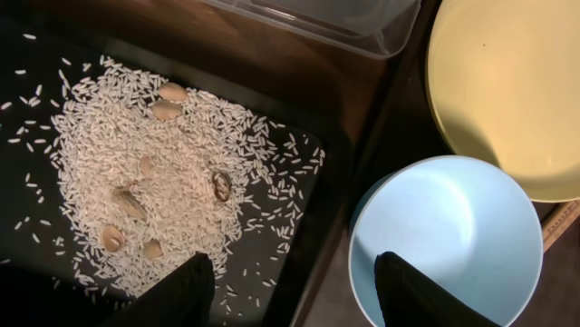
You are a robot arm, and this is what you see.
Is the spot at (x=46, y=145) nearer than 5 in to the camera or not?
nope
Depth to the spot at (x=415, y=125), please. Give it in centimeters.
21 cm
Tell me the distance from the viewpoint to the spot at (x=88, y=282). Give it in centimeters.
21 cm
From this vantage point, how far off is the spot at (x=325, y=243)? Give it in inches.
8 in
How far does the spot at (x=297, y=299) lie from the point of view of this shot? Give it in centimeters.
21 cm
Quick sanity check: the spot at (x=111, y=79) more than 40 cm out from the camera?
nope
